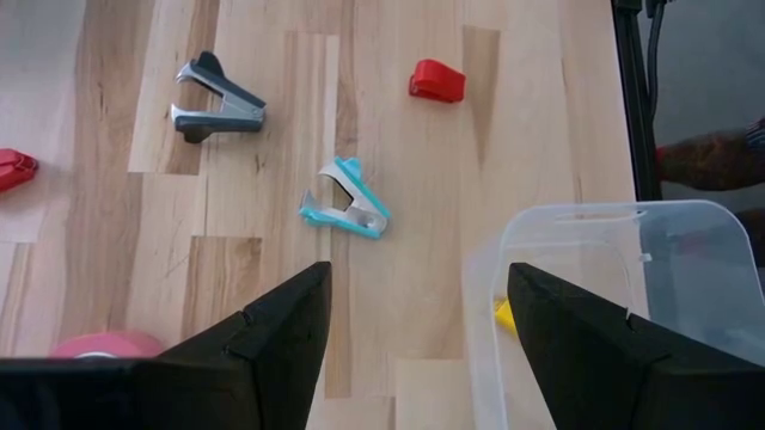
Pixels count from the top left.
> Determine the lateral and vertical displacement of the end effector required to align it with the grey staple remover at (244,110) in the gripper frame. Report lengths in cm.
left: 10.3 centimetres, up: 3.6 centimetres
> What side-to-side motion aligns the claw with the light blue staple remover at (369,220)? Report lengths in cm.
left: 2.1 centimetres
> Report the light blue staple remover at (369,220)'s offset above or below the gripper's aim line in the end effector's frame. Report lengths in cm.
down: 3.1 centimetres
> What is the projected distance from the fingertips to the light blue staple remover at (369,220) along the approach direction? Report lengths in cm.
13.8 centimetres
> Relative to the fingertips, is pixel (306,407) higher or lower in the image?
lower
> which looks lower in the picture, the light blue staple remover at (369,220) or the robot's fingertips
the robot's fingertips
